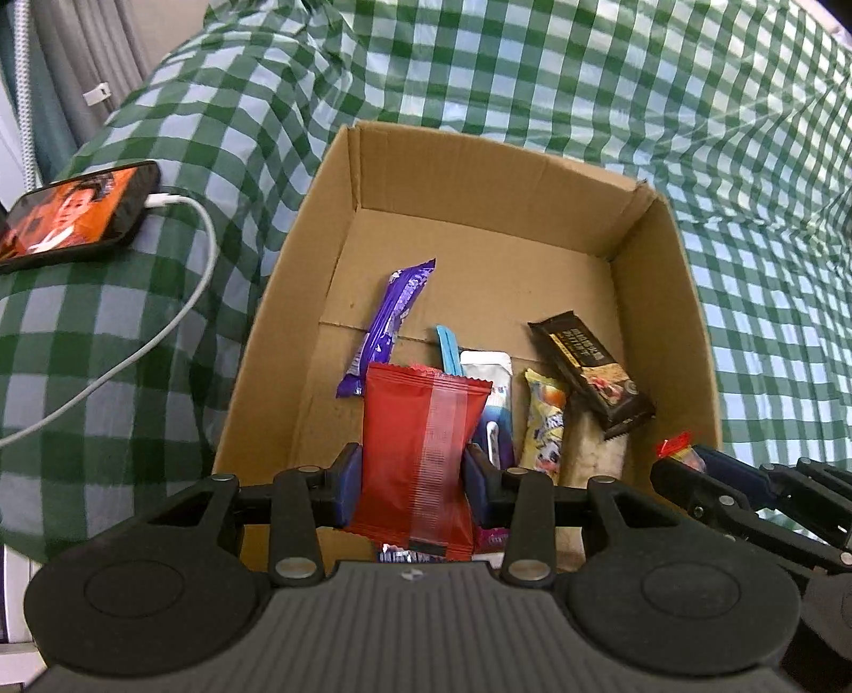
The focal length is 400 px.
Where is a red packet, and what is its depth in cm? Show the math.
Location: (421, 417)
Edge pixels: (408, 548), (430, 373)
Size in pixels = √((430 − 408)² + (548 − 373)²) = 176 px
Real size ≈ 6.9 cm
Depth = focal length × real size ÷ size in pixels = 400 × 6.9 ÷ 176 = 15.7 cm
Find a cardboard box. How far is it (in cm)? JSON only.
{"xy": [527, 234], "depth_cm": 36.0}
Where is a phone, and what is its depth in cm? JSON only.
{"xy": [111, 203], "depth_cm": 18.3}
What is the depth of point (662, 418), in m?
0.250
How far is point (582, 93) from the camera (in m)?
0.445
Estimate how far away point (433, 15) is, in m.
0.387
